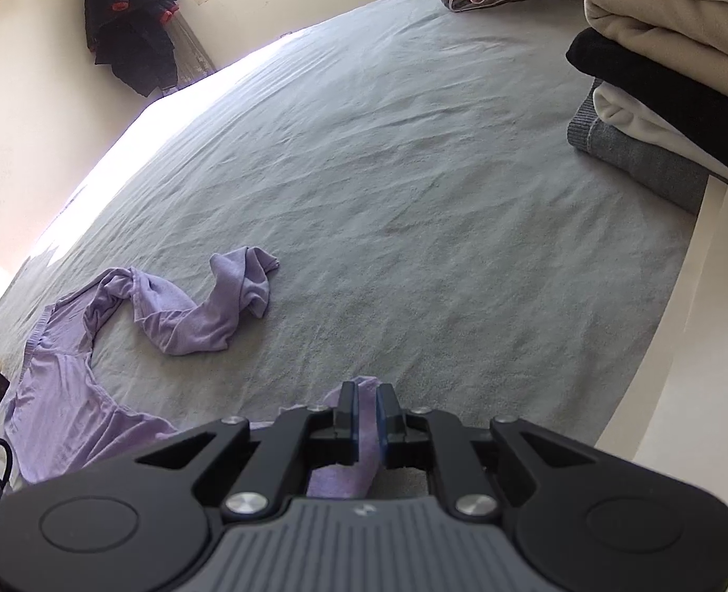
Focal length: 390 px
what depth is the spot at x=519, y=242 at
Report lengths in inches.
9.4in.
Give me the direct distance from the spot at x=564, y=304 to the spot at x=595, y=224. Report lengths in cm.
Somewhere around 7.1cm.
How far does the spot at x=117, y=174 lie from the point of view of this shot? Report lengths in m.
The depth is 0.967m.
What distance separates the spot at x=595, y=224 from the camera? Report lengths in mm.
The camera is 224mm from the spot at x=595, y=224.
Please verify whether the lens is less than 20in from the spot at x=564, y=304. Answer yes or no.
Yes.
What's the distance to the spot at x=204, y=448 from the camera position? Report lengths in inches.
I'd estimate 2.8in.
